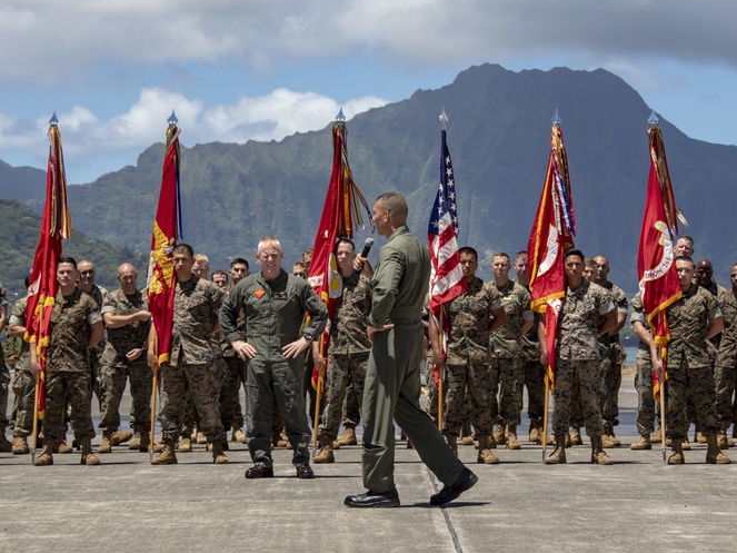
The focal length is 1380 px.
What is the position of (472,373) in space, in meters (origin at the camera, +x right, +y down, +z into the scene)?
(1.12, 1.04, 14.79)

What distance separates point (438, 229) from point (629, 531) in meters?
6.69

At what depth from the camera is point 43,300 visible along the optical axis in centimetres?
1451

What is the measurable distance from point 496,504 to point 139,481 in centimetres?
358

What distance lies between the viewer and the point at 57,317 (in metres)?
14.4

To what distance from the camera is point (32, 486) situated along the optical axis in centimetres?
1178

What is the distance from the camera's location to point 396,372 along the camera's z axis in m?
10.1

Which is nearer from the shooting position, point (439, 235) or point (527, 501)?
point (527, 501)

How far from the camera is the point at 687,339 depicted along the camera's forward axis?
14053 mm

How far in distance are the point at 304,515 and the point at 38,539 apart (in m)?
1.91

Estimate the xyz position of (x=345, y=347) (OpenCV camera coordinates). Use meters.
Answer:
(-0.26, 0.80, 15.46)

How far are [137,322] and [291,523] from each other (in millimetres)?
7663

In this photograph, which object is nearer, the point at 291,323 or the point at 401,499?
the point at 401,499

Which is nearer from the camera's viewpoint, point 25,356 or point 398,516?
point 398,516

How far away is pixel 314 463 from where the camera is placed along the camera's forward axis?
14.2 metres

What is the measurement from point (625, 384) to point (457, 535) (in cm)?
4134

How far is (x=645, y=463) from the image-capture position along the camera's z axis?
14106 millimetres

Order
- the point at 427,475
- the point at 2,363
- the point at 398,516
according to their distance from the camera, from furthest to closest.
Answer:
the point at 2,363 > the point at 427,475 > the point at 398,516

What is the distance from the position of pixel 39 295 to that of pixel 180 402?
2.28 metres

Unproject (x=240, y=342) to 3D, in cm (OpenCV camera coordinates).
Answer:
(-116, 59, 1253)

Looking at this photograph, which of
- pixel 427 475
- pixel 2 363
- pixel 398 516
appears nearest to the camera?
pixel 398 516

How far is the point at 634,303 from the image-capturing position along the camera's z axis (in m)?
16.0

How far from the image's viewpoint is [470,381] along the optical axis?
14.7 meters
